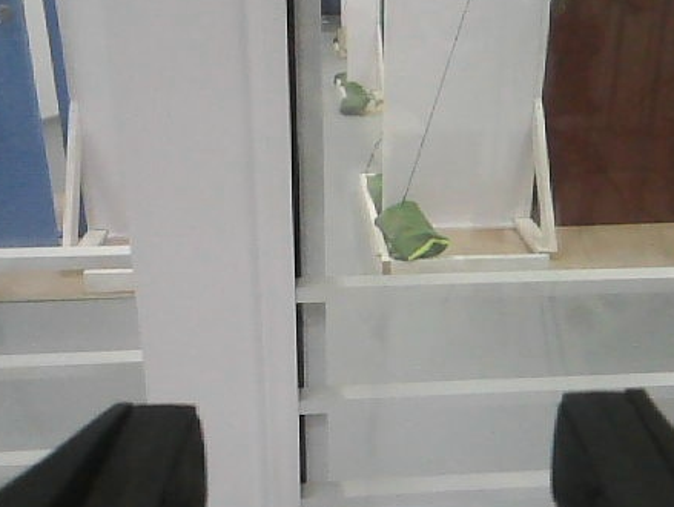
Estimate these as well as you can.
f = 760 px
1. Please tell me the depth of the vertical white frame post at 212,222 as seen from the camera. Use millimetres.
Approximately 373 mm
2. The vertical white frame post at 212,222 is how far from pixel 188,343 in millimetres?
Approximately 68 mm
3. In three-dimensional space, how far apart are pixel 495,492 and pixel 422,410 in millimetres?
Approximately 76 mm
4. What's the distance from my viewpoint to pixel 188,343 in millimetres?
Approximately 396 mm
